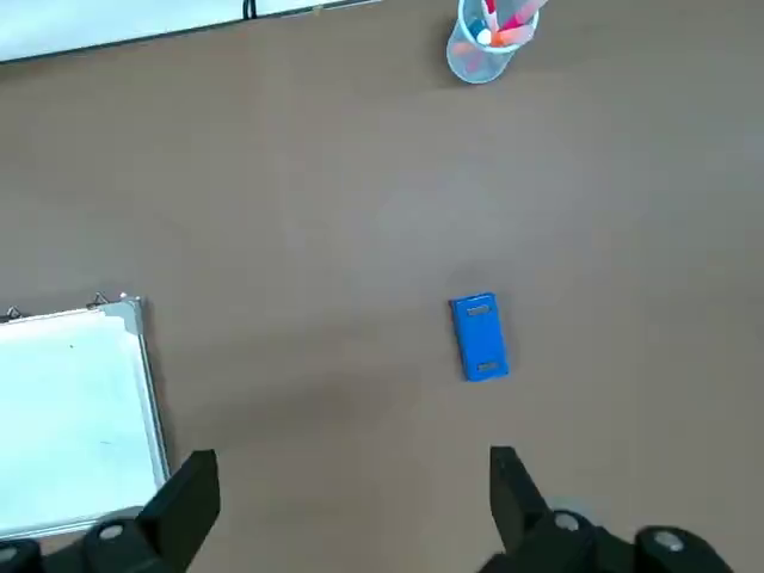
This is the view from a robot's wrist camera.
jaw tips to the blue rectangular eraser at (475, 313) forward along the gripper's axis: 0.43 metres
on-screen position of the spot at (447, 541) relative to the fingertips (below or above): below
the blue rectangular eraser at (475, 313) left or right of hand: right
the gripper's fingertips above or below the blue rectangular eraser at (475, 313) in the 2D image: below
